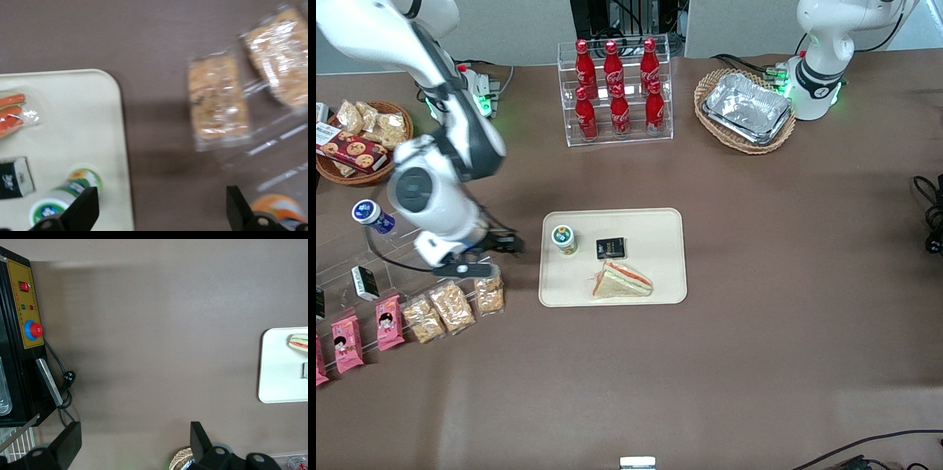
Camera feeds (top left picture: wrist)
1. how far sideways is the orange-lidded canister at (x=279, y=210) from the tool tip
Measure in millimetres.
right: 103mm
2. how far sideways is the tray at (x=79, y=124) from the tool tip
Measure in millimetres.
left: 133mm
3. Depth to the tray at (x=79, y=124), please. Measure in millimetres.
approximately 314mm
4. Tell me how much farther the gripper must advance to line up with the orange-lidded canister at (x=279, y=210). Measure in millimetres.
approximately 43mm
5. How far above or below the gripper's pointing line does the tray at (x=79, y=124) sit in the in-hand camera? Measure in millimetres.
up: 16mm
